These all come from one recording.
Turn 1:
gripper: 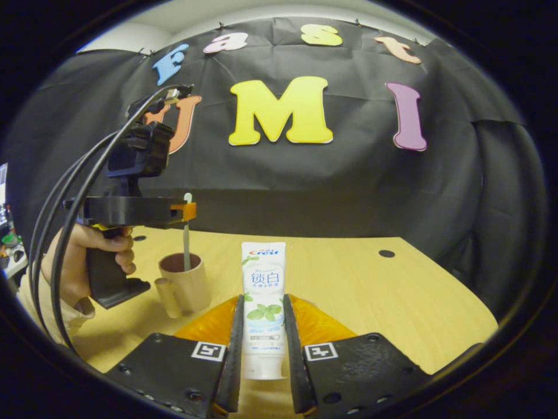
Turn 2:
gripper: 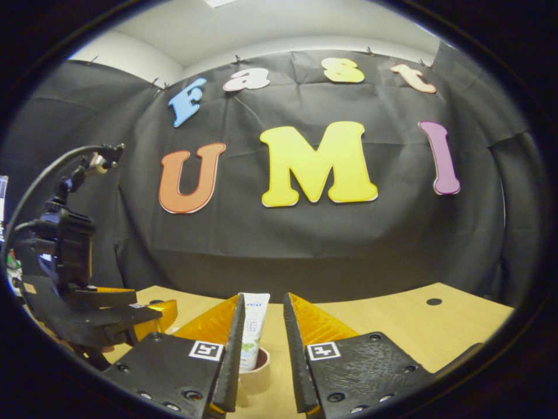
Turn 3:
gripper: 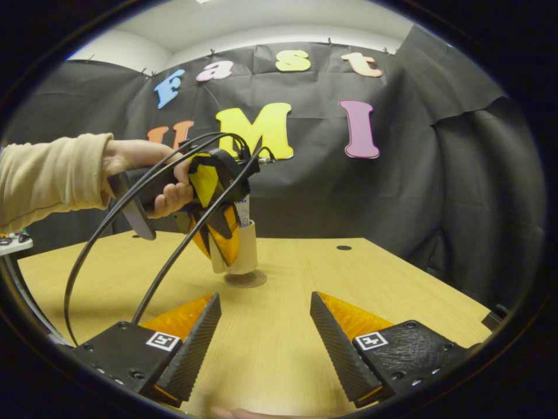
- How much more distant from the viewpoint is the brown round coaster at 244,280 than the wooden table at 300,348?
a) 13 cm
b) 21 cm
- b) 21 cm
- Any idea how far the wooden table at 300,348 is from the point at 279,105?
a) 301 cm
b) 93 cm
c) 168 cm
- b) 93 cm
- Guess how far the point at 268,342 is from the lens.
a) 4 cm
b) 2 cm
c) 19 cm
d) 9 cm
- c) 19 cm
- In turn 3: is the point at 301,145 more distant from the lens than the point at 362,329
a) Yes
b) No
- a) Yes
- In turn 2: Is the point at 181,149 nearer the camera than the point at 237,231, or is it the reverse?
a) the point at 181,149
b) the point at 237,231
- b) the point at 237,231
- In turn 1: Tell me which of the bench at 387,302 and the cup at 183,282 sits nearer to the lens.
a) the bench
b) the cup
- b) the cup
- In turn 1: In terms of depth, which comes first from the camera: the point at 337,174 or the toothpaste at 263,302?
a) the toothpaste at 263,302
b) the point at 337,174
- a) the toothpaste at 263,302
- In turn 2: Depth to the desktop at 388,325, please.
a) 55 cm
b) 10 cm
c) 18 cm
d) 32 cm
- d) 32 cm
